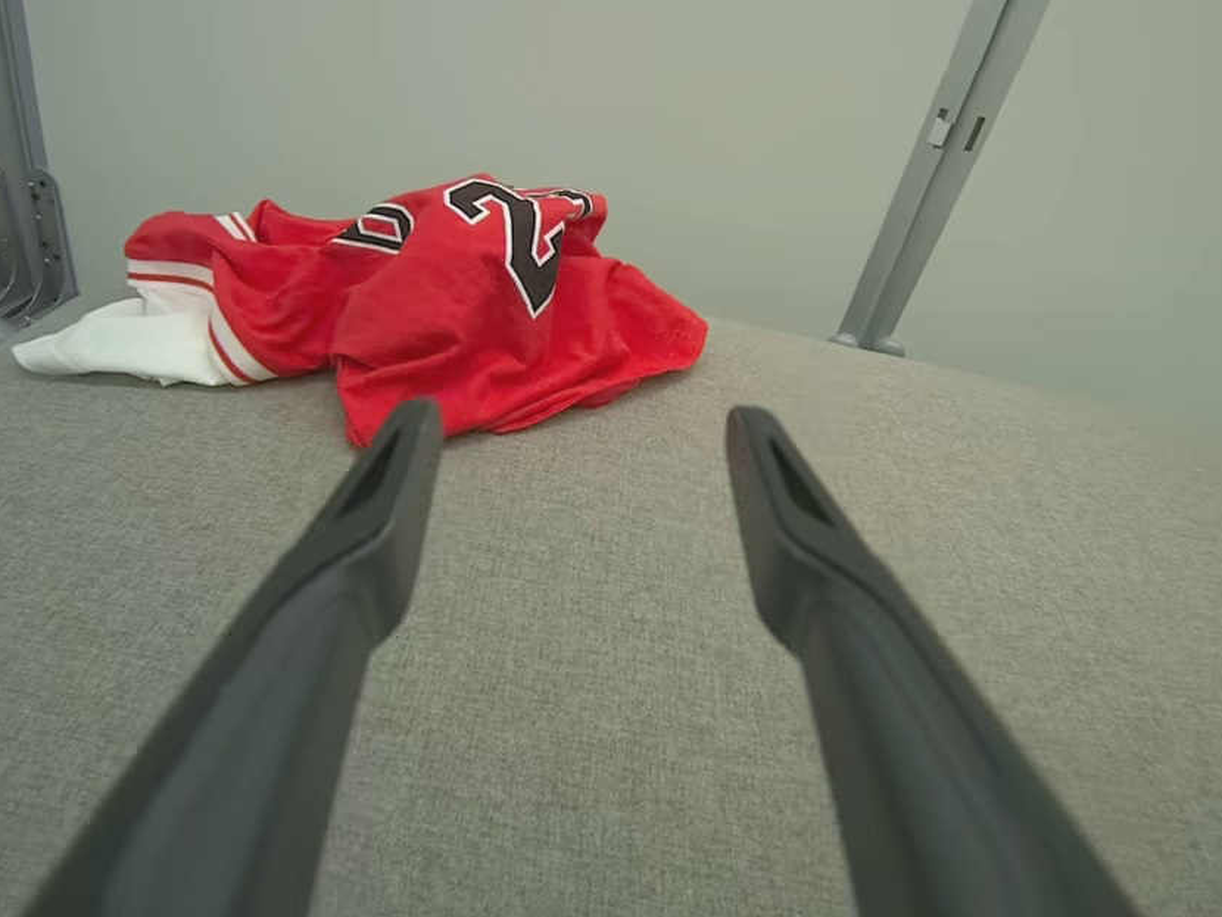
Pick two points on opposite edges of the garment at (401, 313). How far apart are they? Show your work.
Actual size ≈ 29.2 cm
Edges: (17, 359), (653, 284)
Size in the image = √((653 − 17)² + (359 − 284)²) = 640 px
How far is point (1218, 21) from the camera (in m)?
0.593
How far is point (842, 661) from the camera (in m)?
0.074
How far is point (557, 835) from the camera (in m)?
0.186
